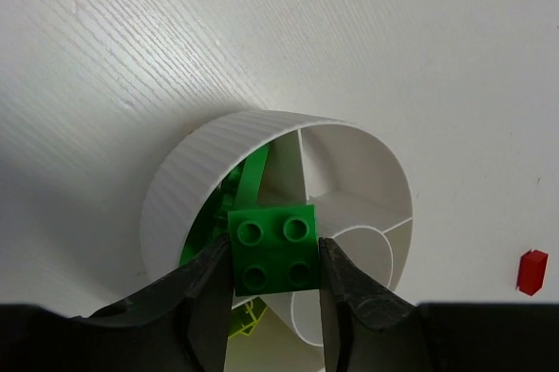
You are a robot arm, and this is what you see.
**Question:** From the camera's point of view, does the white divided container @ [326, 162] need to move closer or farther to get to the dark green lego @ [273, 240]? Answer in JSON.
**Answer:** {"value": "closer"}

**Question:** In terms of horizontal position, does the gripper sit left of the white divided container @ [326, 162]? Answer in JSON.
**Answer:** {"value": true}

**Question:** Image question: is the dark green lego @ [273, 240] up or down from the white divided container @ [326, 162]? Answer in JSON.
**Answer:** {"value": "down"}

